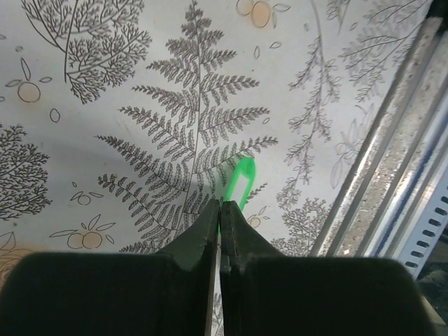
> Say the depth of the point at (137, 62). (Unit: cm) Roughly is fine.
13
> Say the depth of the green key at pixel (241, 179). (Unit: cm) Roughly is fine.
16
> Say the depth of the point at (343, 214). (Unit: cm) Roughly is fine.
21
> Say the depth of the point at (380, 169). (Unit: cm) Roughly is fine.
21
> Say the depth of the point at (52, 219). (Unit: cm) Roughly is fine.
14
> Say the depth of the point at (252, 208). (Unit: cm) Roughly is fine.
18
